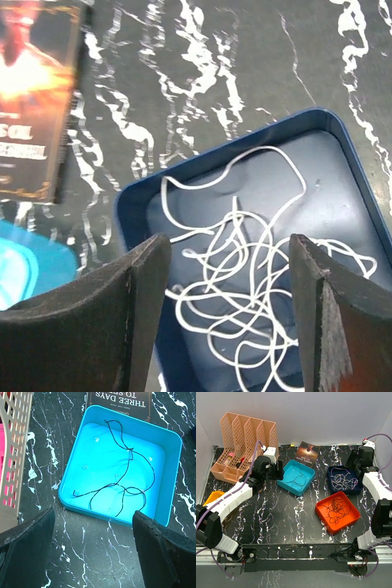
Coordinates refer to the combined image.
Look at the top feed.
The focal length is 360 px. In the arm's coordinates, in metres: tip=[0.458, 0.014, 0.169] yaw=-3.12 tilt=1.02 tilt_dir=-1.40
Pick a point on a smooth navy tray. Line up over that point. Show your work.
Smooth navy tray: pixel (331, 204)
Going straight down, the gripper lands at: (275, 243)
Offset right in the image ≈ 0.047 m
Offset up in the image ≈ 0.032 m
Image right, in the arm's axes = (cos(yaw), sin(yaw)) = (cos(-3.12), sin(-3.12)) = (-1.000, -0.022)
Image up, in the arm's axes = (-sin(yaw), cos(yaw)) = (0.022, -1.000)
Move = offset right * image right + offset up * image up = 0.047 * (-1.000, -0.022) + 0.032 * (0.022, -1.000) = (-0.046, -0.033) m
New position = tip + move = (0.458, 0.014) + (-0.046, -0.033) = (0.412, -0.019) m
Distance to move = sqrt((-0.046)^2 + (-0.033)^2) = 0.057 m
Lined up before the move (within 0.02 m)? 0.057 >= 0.02, so no
